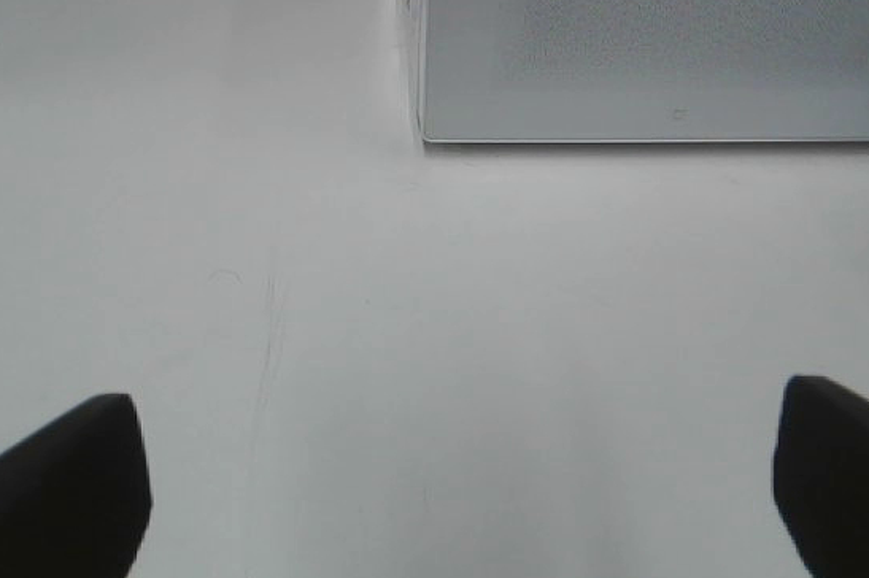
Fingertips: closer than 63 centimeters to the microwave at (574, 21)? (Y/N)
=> Y
